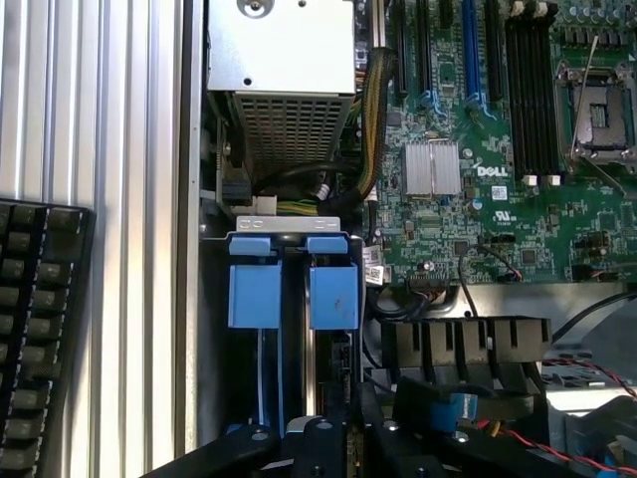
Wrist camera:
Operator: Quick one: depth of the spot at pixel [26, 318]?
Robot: Maybe 10.5 in.
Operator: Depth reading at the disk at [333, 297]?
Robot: About 6.5 in.
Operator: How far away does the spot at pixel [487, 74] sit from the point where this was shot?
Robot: The depth is 12.8 in.
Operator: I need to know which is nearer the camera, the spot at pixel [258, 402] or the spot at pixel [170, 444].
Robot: Going with the spot at pixel [258, 402].
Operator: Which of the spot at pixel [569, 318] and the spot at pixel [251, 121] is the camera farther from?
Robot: The spot at pixel [569, 318].
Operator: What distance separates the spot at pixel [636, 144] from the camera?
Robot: Maybe 13.0 in.
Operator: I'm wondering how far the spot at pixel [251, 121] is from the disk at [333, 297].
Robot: About 3.7 in.
